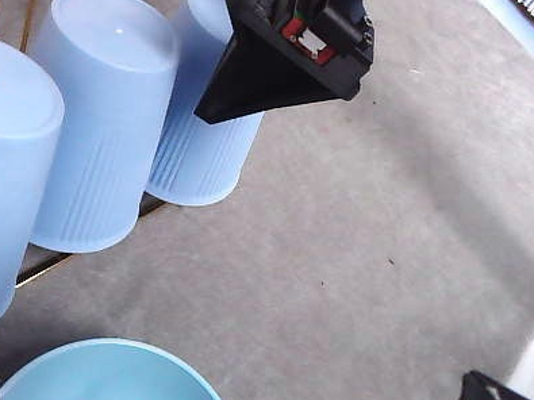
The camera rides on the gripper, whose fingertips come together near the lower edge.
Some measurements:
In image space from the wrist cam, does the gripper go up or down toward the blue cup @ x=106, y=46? The gripper should go up.
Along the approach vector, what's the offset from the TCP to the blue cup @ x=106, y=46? The blue cup @ x=106, y=46 is 16.0 cm ahead.
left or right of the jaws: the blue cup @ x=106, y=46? Looks like left.
